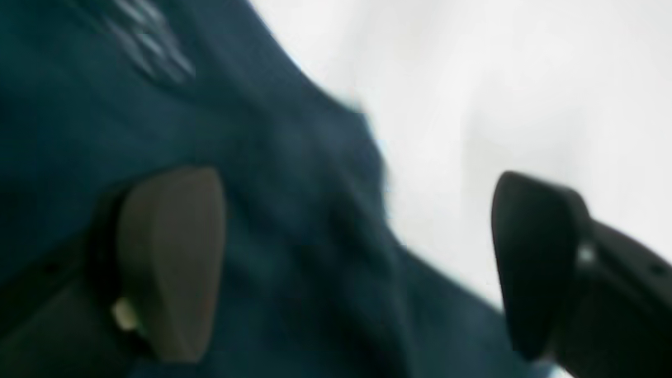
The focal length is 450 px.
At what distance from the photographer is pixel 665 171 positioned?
8.23 inches

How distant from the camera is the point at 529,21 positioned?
0.22 m

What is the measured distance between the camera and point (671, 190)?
0.682 feet

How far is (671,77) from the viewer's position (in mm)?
216

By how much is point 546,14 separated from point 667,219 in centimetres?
11.3

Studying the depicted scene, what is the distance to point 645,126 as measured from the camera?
212 mm

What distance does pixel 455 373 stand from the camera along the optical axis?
7.41 inches

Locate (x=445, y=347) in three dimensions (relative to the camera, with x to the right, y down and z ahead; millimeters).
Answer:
(48, 69, 190)

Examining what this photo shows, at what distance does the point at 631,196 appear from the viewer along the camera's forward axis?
0.21 m

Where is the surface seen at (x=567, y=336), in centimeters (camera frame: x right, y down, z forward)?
(3.9, 2.5, 7.3)

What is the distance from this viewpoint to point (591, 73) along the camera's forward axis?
0.701 ft

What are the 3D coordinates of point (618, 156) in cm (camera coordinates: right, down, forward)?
(13.3, -1.5, 20.9)

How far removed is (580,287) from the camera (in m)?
0.07
